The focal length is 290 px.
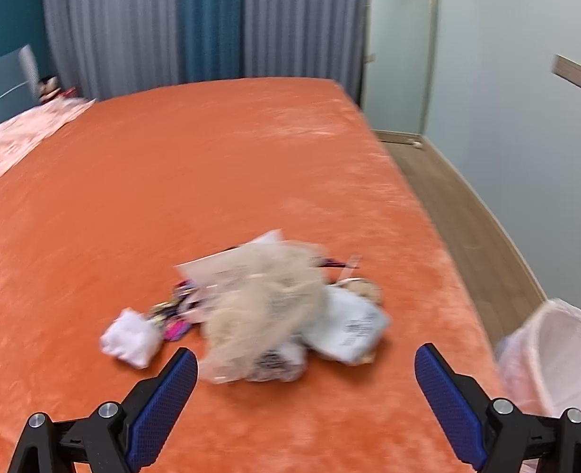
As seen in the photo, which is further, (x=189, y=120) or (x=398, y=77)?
(x=398, y=77)

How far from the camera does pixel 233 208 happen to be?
48.6cm

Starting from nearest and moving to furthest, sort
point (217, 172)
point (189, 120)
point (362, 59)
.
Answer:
point (217, 172) → point (189, 120) → point (362, 59)

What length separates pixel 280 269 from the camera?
0.26 metres

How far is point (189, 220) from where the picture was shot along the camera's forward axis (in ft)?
1.52

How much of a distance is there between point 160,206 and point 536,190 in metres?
1.35

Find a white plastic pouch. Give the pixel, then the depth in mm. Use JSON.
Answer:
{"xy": [349, 326], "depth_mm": 273}

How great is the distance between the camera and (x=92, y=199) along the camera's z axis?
53.1 centimetres

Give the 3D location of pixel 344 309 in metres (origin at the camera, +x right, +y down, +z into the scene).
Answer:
(0.055, 0.074, 0.288)

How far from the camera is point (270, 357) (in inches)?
9.39

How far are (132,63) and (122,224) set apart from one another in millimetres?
1840

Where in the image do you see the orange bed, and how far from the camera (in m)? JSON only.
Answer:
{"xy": [207, 170], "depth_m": 0.589}

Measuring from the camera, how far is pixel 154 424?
0.223ft

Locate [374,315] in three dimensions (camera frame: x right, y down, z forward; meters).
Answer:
(0.083, 0.078, 0.275)

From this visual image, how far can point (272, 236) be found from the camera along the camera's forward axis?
0.977 ft

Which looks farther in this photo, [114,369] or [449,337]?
[449,337]

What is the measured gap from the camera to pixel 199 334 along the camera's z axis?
0.31 m

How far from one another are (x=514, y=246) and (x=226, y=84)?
1.57 meters

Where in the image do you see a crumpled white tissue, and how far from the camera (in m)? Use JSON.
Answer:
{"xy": [129, 344], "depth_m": 0.256}

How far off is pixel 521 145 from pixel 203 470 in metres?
1.51
